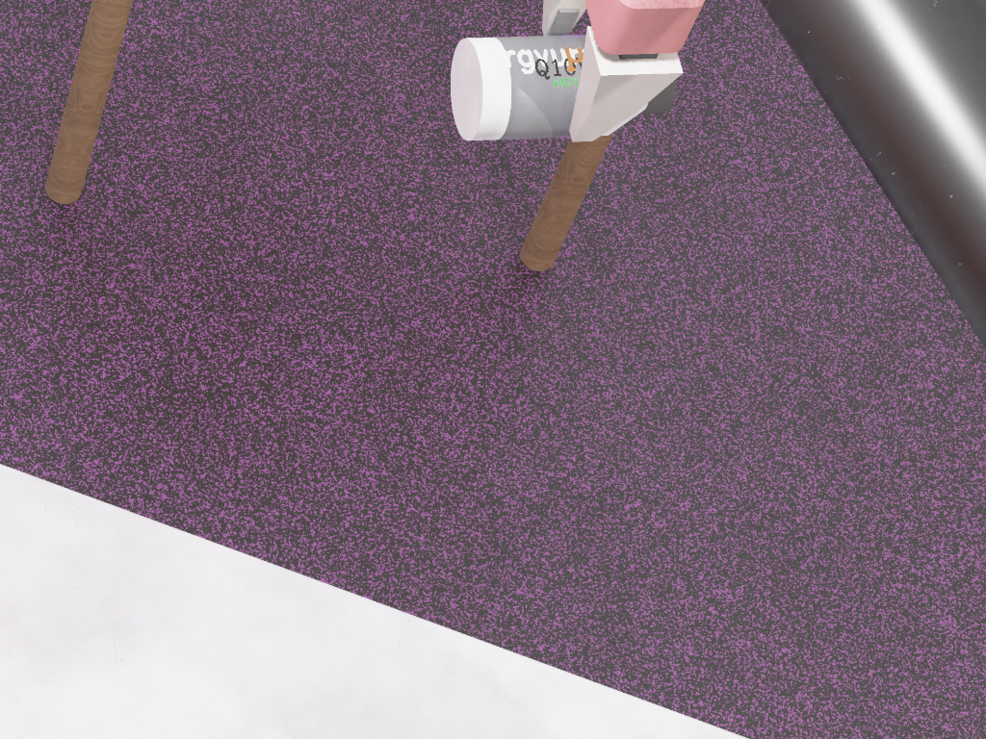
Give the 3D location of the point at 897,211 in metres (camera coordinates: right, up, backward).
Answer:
(0.170, 0.066, -1.551)

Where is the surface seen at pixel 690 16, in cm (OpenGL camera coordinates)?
(9.4, 16.8, -175.8)

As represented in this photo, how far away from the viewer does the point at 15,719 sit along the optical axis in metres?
1.922

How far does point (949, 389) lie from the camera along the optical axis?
298.1 centimetres

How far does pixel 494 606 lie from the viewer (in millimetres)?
2763

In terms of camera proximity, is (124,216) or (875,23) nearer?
(875,23)

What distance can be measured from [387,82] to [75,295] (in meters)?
0.347

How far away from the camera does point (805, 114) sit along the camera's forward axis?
10.172ft

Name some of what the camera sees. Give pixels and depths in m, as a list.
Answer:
- bottle (523, 87): 1.846 m

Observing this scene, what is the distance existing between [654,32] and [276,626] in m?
0.422

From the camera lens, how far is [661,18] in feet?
5.753

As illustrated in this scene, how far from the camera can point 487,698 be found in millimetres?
1998

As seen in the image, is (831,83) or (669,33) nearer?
(831,83)

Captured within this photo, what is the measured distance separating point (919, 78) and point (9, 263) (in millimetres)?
1401

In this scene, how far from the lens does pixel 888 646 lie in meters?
2.831

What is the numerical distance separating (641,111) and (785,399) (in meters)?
1.070

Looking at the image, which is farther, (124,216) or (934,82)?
(124,216)

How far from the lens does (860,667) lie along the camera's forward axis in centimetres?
281.4
